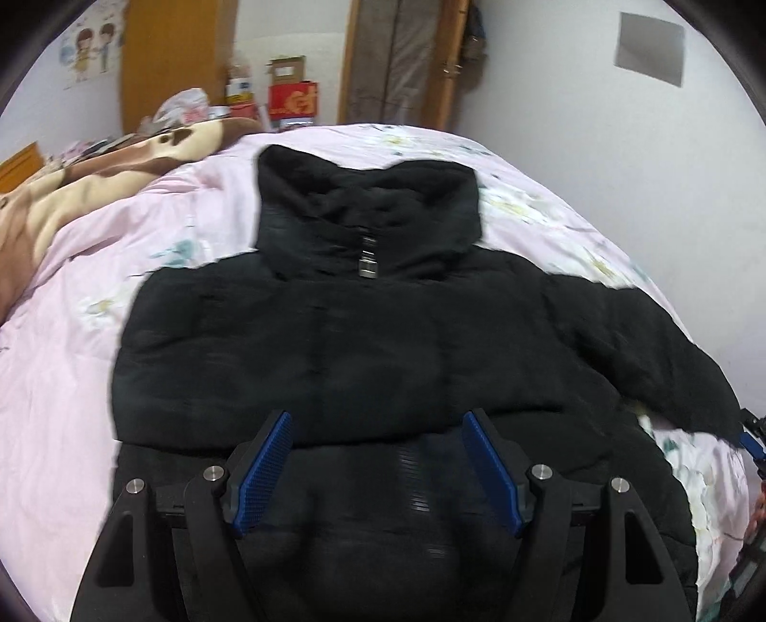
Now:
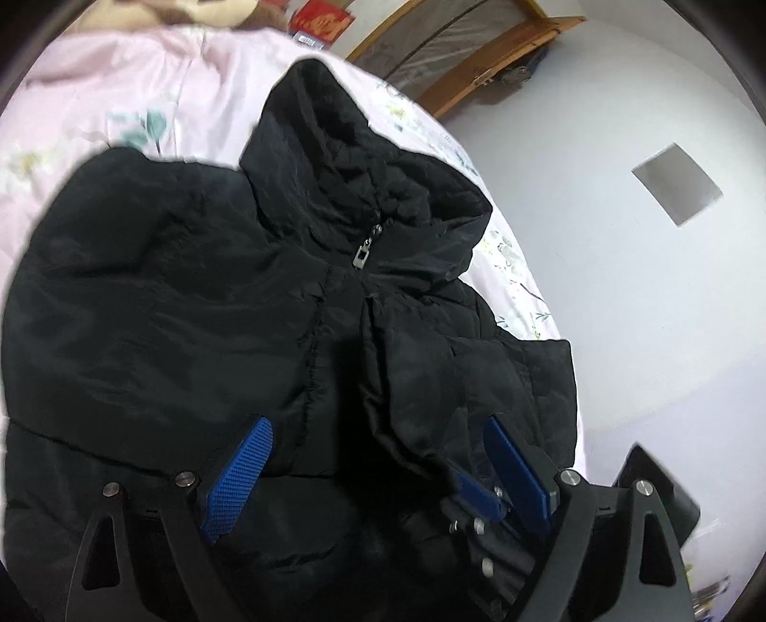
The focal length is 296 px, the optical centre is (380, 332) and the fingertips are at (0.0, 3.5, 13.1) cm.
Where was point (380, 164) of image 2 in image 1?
[359, 192]
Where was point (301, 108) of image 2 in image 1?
[278, 187]
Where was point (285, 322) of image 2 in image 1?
[294, 331]
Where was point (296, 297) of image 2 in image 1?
[300, 313]
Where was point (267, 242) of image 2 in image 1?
[277, 287]
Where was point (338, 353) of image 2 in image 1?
[343, 340]
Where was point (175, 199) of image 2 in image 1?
[204, 285]
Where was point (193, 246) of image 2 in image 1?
[221, 308]
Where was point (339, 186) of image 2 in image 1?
[327, 226]
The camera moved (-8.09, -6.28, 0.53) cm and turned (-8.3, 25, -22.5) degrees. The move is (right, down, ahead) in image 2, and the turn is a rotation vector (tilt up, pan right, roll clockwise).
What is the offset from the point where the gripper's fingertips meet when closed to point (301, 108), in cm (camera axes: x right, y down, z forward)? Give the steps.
Same point in image 1: (278, 187)
Lens distortion: too large to triangulate
Depth by eye ≈ 21.1 cm
Right of the camera ≈ -7.4 cm
Down from the camera ≈ -21.0 cm
Offset = (right, down, depth) - fingertips = (-7.4, -21.0, 21.1) - (0.0, 3.5, 13.1) = (-7.4, -24.5, 8.0) cm
If I closed now, would that point be between the fingertips? no
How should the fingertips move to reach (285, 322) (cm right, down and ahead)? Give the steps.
Same point in image 1: (294, 331)
Lens distortion: small
With the camera's turn undone = (294, 331) rotated by (8.3, -25, 22.5) degrees = (140, 209)
Disparity in x = 140 - 285 = -145 px
Pixels from centre = 140 - 380 = -240 px
Depth = (focal length · move right - pixels from centre · move ahead) / disparity = (296 · (-8.09) - (-240) · 0.53) / (-145) = (-2394.64 - (-127.2)) / (-145) = -2267.44 / (-145) = 15.6 cm
Right of the camera ≈ -5.2 cm
Down from the camera ≈ -0.6 cm
Offset = (right, down, depth) - fingertips = (-5.2, -0.6, 15.6) - (0.0, 3.5, 13.1) = (-5.2, -4.1, 2.5) cm
If I closed now, would that point be between the fingertips? no
